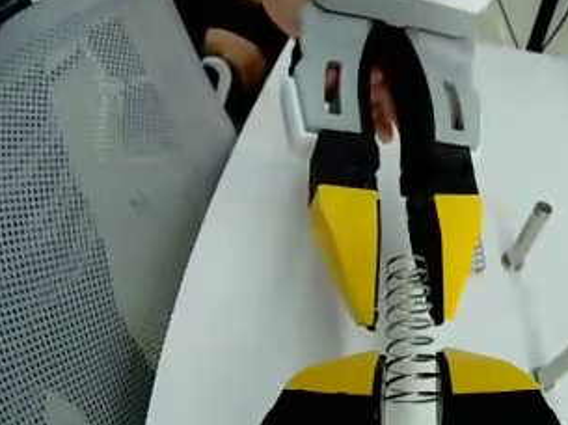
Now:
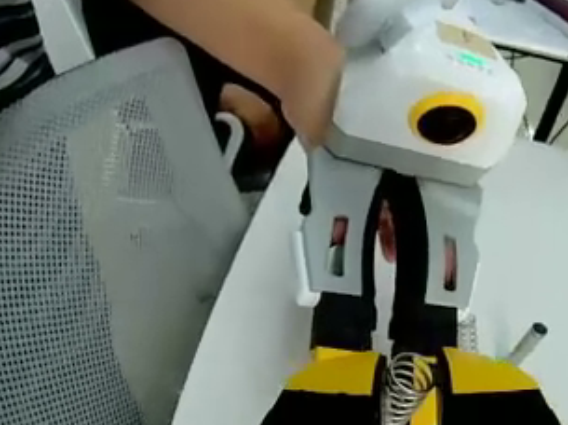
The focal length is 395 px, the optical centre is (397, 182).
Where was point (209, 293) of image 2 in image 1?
[199, 207]
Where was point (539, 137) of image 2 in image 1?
[530, 48]
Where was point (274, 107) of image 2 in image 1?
[259, 43]
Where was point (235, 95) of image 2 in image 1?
[220, 40]
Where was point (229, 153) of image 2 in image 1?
[220, 92]
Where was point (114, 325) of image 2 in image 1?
[99, 244]
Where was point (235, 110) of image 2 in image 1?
[222, 54]
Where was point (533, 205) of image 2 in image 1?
[527, 107]
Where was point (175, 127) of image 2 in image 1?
[154, 43]
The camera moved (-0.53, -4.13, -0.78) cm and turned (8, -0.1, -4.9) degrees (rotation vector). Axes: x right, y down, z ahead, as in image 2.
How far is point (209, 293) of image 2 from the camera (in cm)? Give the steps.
Match in image 1: (199, 207)
Lens distortion: too large to triangulate
Depth by eye ~ 27.8 cm
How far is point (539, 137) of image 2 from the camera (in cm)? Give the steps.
Match in image 1: (530, 48)
Lens distortion: too large to triangulate
Depth by eye ~ 85.0 cm
